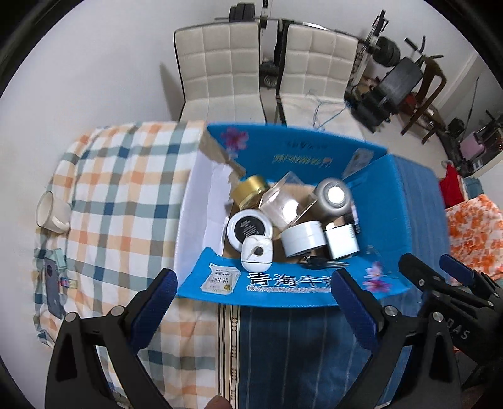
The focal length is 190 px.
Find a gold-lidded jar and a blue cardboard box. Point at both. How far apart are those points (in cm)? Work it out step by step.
Gold-lidded jar: at (247, 195), depth ≈ 29.9 cm
Blue cardboard box: at (269, 151), depth ≈ 31.2 cm
Gap in the image plane ≈ 8.5 cm
Depth gap = 31.2 - 29.9 = 1.3 cm
Straight-line distance = √(gap in the image plane² + depth gap²) = √(8.5² + 1.3²) = 8.6 cm
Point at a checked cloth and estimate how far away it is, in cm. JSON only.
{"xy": [123, 178], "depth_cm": 35.9}
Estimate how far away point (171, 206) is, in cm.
34.8
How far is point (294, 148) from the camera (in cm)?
30.4
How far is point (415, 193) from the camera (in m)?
0.380
